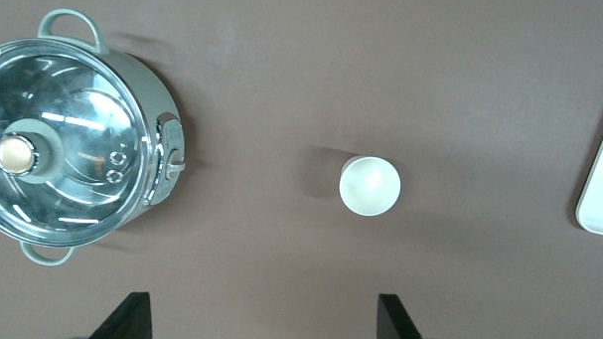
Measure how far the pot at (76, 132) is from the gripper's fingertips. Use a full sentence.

The gap from the gripper tips to the pot at (76, 132) is around 0.447 m.

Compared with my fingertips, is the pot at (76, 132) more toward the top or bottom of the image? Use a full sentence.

The pot at (76, 132) is closer to the top edge than the fingertips.

